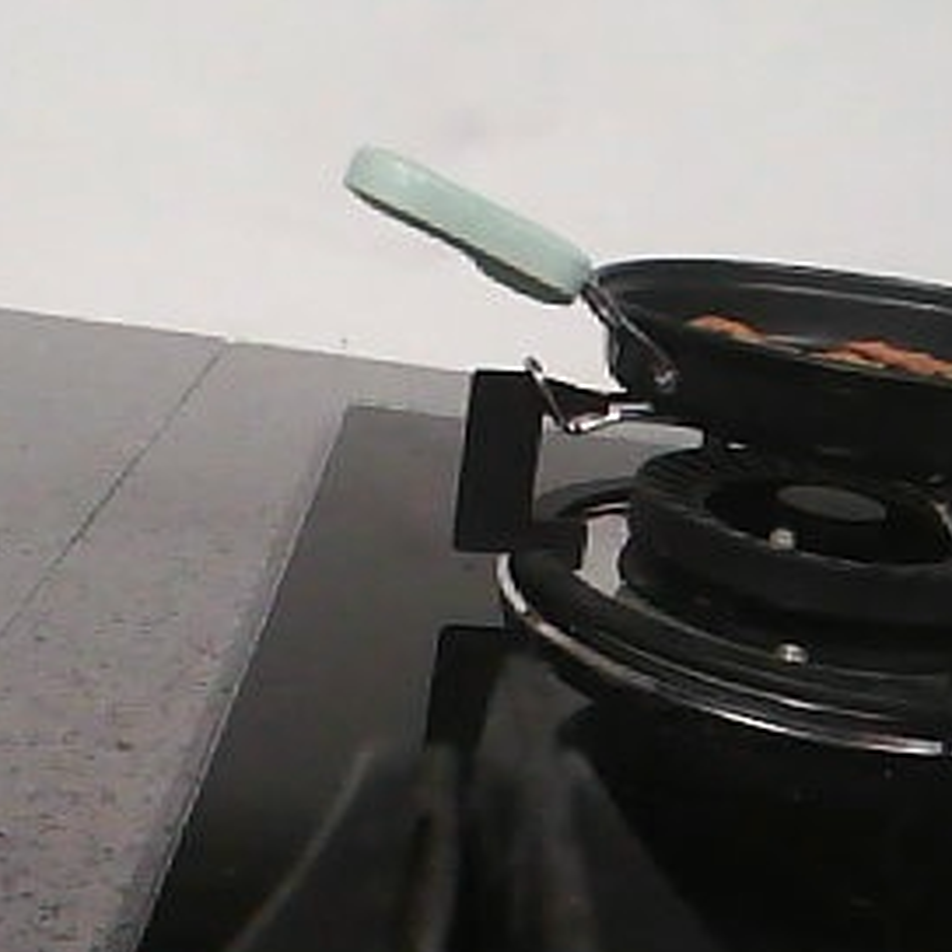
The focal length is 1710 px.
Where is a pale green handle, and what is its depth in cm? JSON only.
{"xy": [505, 243], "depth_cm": 39.6}
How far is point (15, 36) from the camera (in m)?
0.704
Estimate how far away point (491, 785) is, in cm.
11.7
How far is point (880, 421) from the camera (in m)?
0.390
